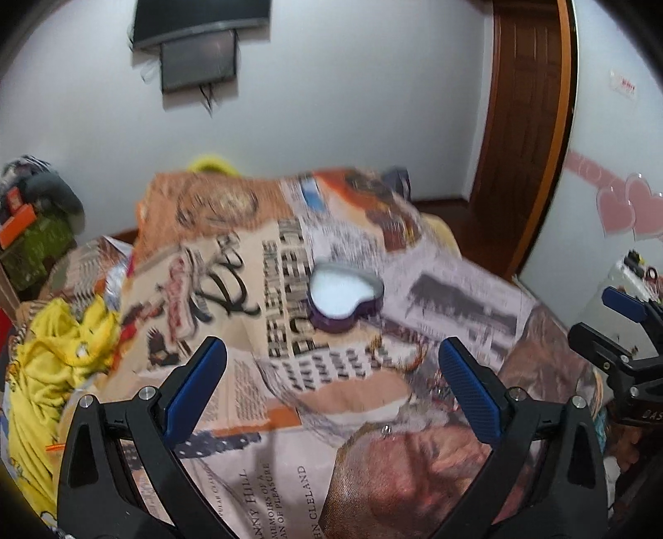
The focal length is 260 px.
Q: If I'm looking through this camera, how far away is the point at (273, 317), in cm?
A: The point at (273, 317) sits about 31.3 cm away.
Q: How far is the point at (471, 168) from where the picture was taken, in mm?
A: Looks like 1911 mm.
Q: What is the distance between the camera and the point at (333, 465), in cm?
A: Depth: 15.3 cm.
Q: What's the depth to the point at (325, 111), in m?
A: Its depth is about 1.287 m.
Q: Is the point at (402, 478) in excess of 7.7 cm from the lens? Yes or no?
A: Yes.
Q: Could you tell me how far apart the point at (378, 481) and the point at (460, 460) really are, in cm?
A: Roughly 7.7 cm in a straight line.
